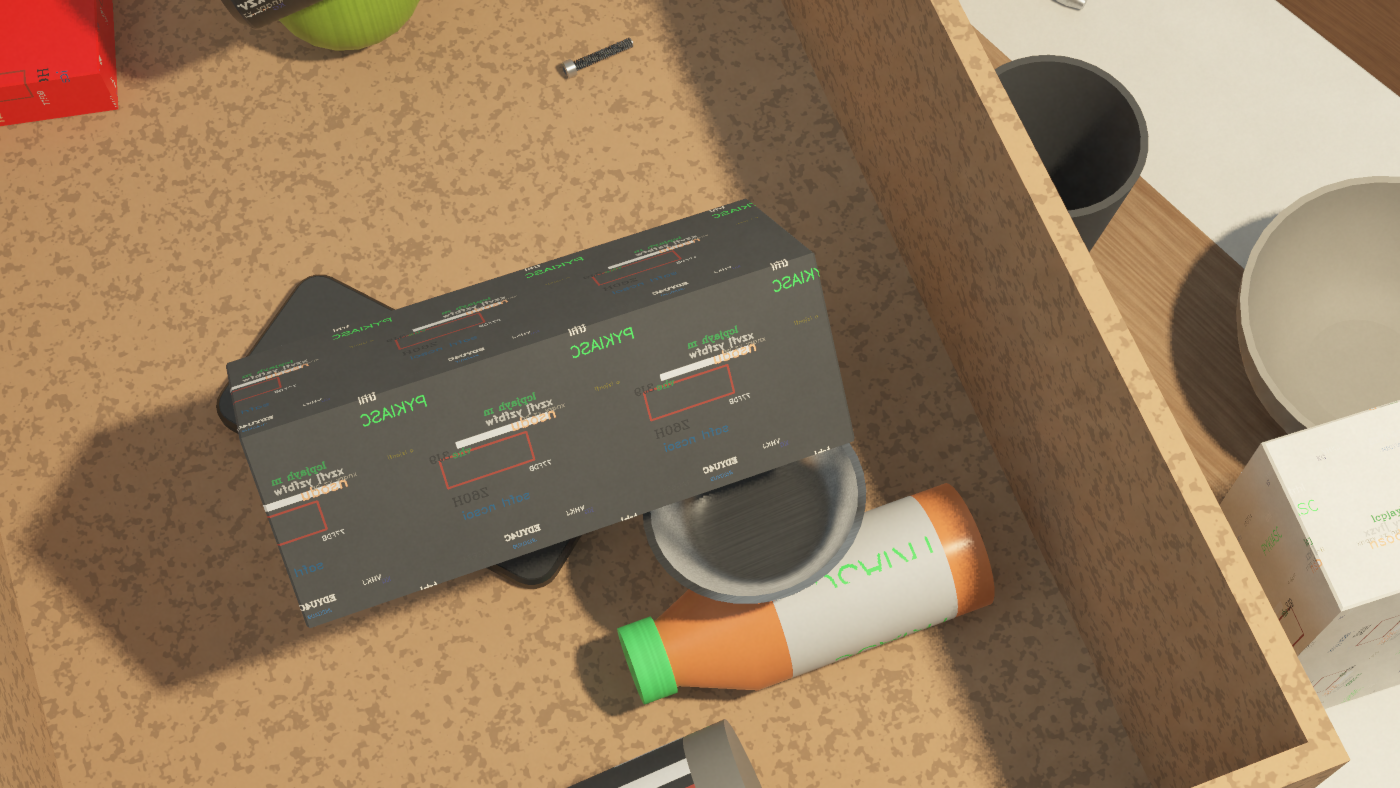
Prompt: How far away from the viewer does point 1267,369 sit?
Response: About 78.9 cm.

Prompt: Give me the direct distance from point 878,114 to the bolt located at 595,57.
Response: About 14.2 cm.

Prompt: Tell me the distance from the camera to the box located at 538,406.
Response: About 64.2 cm.

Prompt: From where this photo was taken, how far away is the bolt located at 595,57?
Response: About 85.7 cm.

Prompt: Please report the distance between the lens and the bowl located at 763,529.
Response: About 72.2 cm.

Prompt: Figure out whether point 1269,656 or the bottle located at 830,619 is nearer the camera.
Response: Point 1269,656.

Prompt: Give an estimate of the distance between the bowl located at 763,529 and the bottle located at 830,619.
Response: About 4.1 cm.

